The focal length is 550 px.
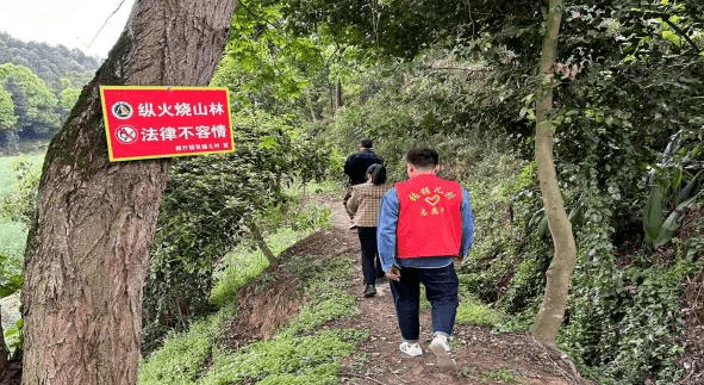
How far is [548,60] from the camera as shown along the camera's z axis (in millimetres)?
3812

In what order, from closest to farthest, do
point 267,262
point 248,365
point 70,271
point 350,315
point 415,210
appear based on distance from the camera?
point 70,271, point 415,210, point 248,365, point 350,315, point 267,262

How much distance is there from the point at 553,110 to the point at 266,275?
4.94m

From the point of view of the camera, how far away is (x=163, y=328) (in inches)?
305

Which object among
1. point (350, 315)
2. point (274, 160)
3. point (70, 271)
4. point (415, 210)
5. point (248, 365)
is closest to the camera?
point (70, 271)

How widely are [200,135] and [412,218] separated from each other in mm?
1613

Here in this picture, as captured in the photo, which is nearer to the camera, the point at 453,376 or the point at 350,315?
the point at 453,376

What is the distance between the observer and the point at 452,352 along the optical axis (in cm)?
410

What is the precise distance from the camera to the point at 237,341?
6.63 m

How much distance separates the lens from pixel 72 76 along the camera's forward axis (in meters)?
7.61

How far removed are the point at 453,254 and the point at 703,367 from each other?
228 cm

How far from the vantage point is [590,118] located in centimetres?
381

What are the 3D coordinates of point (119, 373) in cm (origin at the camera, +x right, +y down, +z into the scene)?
(-87, 68, 210)

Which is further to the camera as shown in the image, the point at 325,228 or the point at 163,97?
the point at 325,228

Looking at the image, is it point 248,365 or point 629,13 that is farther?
point 248,365

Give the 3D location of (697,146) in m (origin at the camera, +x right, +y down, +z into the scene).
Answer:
(3.11, -0.42, 4.94)

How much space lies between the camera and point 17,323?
2424 mm

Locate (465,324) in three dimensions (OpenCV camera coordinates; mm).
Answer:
(988, 1153, 4828)

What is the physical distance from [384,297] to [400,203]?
8.02 ft

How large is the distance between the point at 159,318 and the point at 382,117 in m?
4.27

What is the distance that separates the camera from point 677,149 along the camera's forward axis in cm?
530

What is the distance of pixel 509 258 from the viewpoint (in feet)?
23.8

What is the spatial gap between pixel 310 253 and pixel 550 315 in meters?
4.64
